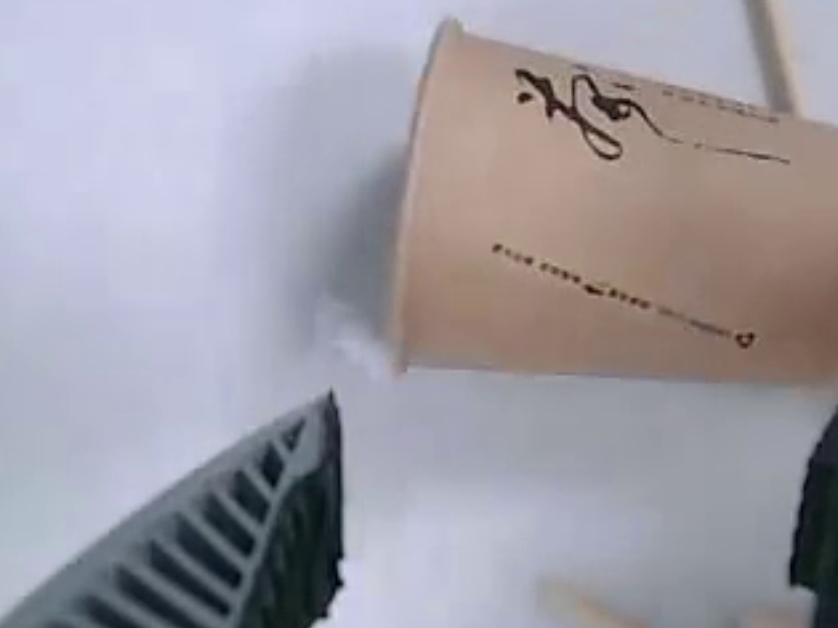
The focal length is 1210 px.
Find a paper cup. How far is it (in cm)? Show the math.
Location: (605, 219)
Opposite edges: (617, 373), (659, 83)
Span in pixels = sqrt((659 - 617)**2 + (373 - 83)**2) = 293 px
Physical span ~ 5.3 cm
Depth = focal length * physical span / span in pixels = 1210 * 5.3 / 293 = 21.9 cm
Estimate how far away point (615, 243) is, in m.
0.20
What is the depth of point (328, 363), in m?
0.25
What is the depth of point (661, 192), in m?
0.20
